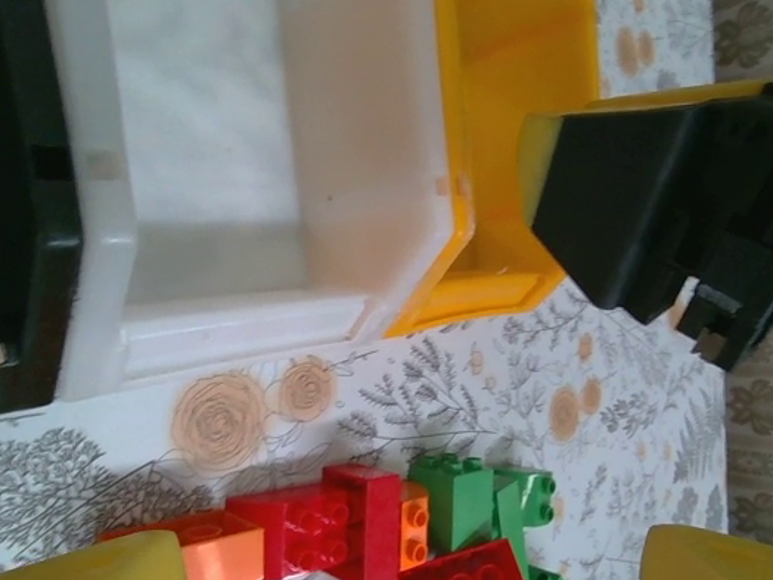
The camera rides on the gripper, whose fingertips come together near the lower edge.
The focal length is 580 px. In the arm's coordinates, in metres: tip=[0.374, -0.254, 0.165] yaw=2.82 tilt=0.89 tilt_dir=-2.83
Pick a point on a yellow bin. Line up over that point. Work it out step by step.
Yellow bin: pixel (517, 47)
Going straight down, the gripper lands at: (111, 454)
Offset right in the picture ≈ 0.183 m
Offset up in the picture ≈ 0.193 m
Picture right, in the arm's axes = (cos(yaw), sin(yaw)) = (cos(2.82), sin(2.82)) = (-0.949, 0.316)
Picture up, in the arm's axes = (-sin(yaw), cos(yaw)) = (-0.316, -0.949)
Move = offset right × picture right + offset up × picture up = 0.183 × (-0.949, 0.316) + 0.193 × (-0.316, -0.949) = (-0.235, -0.125) m
Target = tip + move = (0.374, -0.254) + (-0.235, -0.125) = (0.139, -0.379) m
Length of the move = √((-0.235)² + (-0.125)²) = 0.266 m
Lined up before the move (within 0.02 m)? 0.266 ≥ 0.02, so no
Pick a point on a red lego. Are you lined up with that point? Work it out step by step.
Red lego: pixel (372, 489)
Going straight down, the gripper lands at: (111, 454)
Offset right in the picture ≈ 0.093 m
Offset up in the picture ≈ -0.023 m
Picture right, in the arm's axes = (cos(yaw), sin(yaw)) = (cos(2.82), sin(2.82)) = (-0.949, 0.316)
Picture up, in the arm's axes = (-sin(yaw), cos(yaw)) = (-0.316, -0.949)
Move = offset right × picture right + offset up × picture up = 0.093 × (-0.949, 0.316) + (-0.023) × (-0.316, -0.949) = (-0.081, 0.051) m
Target = tip + move = (0.374, -0.254) + (-0.081, 0.051) = (0.293, -0.203) m
Length of the move = √((-0.081)² + 0.051²) = 0.096 m
Lined up (within 0.02 m)? 0.096 ≥ 0.02, so no
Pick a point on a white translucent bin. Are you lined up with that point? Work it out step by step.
White translucent bin: pixel (257, 135)
Going straight down, the gripper lands at: (111, 454)
Offset right in the picture ≈ 0.055 m
Offset up in the picture ≈ 0.125 m
Picture right, in the arm's axes = (cos(yaw), sin(yaw)) = (cos(2.82), sin(2.82)) = (-0.949, 0.316)
Picture up, in the arm's axes = (-sin(yaw), cos(yaw)) = (-0.316, -0.949)
Move = offset right × picture right + offset up × picture up = 0.055 × (-0.949, 0.316) + 0.125 × (-0.316, -0.949) = (-0.092, -0.101) m
Target = tip + move = (0.374, -0.254) + (-0.092, -0.101) = (0.282, -0.355) m
Length of the move = √((-0.092)² + (-0.101)²) = 0.137 m
Lined up (within 0.02 m)? 0.137 ≥ 0.02, so no
